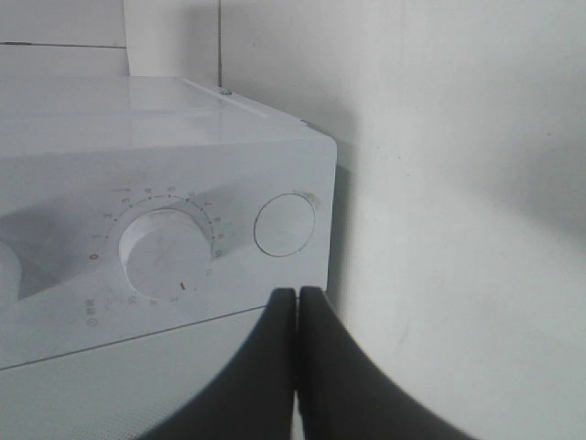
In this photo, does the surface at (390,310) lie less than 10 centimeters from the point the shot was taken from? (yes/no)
No

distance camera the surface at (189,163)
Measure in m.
Estimated at 0.202 meters.

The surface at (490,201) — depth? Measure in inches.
Roughly 6.9 inches.

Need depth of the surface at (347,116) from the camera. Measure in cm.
Approximately 25.4 centimeters.

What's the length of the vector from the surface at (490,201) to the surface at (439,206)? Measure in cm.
That's roughly 2.6 centimeters.

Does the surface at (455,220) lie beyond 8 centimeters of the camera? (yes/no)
Yes

